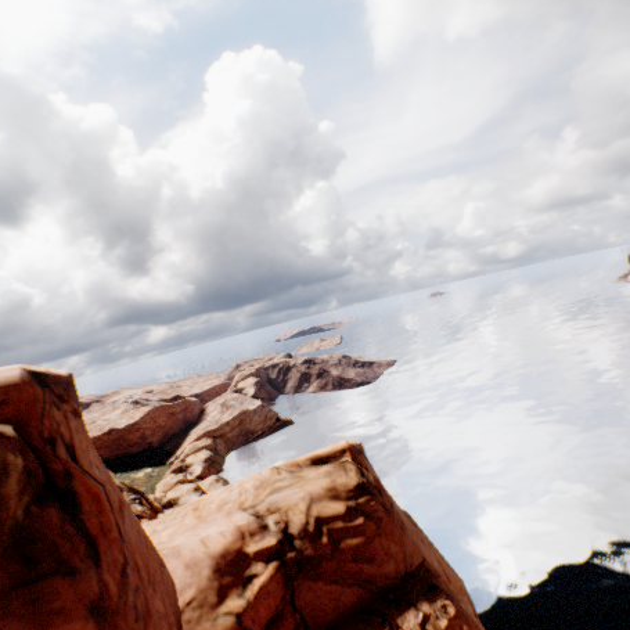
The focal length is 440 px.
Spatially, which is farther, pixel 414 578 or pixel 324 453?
pixel 324 453

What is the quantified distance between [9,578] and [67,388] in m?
4.72

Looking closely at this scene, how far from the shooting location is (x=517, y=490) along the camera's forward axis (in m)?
50.2

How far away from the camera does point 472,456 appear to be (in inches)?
2435

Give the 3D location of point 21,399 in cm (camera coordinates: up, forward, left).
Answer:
(-125, 633, 420)

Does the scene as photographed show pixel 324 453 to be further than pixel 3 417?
Yes

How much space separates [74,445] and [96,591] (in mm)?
3354

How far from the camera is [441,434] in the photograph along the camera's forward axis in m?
72.7

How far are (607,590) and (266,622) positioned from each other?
108ft

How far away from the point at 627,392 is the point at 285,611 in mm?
76299

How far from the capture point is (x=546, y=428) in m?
64.9

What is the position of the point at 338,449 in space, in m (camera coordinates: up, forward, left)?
(-7.65, 24.28, -1.34)

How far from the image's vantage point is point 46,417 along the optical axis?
6.89 metres

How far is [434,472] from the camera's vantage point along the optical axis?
196 feet

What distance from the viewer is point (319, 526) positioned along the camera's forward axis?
18397mm

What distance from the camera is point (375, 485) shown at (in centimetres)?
2206

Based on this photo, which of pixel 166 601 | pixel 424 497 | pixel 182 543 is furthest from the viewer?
pixel 424 497

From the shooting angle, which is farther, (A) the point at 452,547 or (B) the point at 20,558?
(A) the point at 452,547

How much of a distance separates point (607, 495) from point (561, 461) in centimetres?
902

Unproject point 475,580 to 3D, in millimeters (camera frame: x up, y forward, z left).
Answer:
(-23833, 37558, -14330)

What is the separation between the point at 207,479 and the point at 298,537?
61.1m

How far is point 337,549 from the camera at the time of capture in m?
17.6

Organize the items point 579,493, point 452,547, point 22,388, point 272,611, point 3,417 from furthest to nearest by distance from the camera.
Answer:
point 579,493
point 452,547
point 272,611
point 22,388
point 3,417
